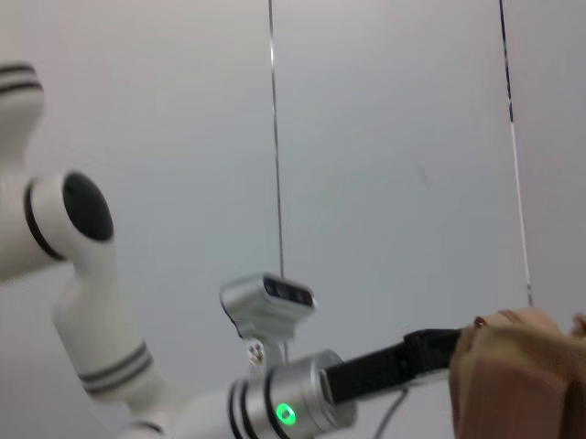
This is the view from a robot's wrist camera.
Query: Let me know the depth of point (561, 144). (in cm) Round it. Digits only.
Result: 87
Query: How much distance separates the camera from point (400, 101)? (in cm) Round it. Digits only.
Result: 90
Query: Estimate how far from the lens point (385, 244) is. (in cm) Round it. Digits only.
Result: 87
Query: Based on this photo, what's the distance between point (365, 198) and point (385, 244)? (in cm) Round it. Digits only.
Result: 8
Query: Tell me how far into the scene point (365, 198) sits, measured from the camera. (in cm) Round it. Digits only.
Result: 87
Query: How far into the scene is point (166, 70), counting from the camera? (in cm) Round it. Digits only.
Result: 82
